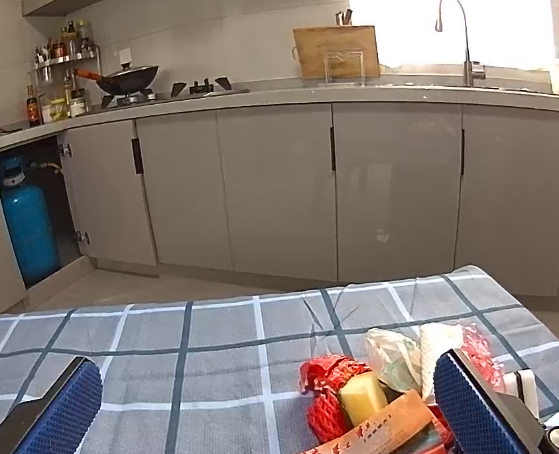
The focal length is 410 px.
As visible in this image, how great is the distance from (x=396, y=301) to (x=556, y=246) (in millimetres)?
984

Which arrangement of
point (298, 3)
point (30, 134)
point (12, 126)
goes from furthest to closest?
point (12, 126)
point (298, 3)
point (30, 134)

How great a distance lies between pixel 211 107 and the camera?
144.2 cm

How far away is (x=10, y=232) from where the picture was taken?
1596 mm

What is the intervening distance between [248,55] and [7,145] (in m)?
1.20

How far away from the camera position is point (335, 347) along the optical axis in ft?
1.64

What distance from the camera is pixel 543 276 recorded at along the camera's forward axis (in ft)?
4.04

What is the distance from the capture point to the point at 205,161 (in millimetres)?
1533

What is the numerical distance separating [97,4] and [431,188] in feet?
7.08

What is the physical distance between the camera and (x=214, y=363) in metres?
0.49

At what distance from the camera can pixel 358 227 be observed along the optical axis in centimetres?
141.7

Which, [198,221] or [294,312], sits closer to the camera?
[294,312]

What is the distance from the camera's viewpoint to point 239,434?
0.38 m

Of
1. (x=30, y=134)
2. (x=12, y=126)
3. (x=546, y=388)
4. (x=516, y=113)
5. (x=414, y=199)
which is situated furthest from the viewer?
(x=12, y=126)

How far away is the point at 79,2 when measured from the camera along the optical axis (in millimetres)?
1958

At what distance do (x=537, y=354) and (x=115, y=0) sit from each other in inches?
99.47

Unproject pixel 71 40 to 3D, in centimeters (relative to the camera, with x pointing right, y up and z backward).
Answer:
(-120.5, 111.1, -199.9)

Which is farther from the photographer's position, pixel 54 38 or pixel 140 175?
pixel 54 38

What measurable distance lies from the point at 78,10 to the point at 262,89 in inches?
55.79

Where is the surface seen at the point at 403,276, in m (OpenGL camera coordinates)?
(0.449, -0.177, -1.427)

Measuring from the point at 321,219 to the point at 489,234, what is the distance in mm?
597

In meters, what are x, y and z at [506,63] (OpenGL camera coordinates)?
(0.998, 0.723, -1.498)

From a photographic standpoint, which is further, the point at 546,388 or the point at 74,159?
the point at 74,159
